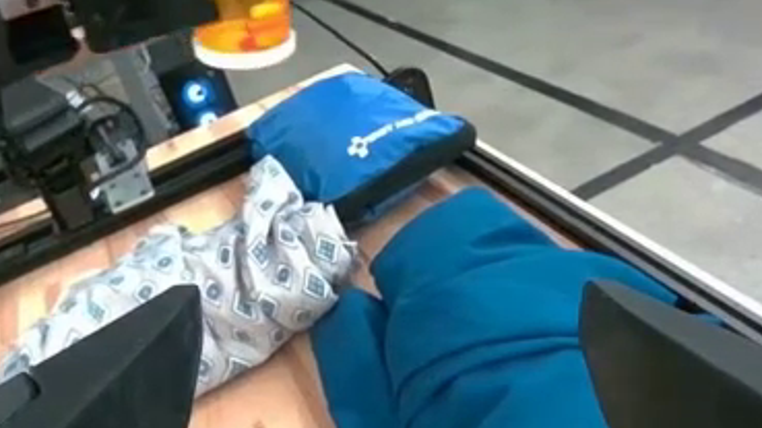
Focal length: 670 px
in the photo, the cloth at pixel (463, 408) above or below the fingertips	below
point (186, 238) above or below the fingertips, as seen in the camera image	above
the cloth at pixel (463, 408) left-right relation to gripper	right
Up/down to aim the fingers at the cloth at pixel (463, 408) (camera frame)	down
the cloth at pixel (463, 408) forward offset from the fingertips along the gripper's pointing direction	0.19m
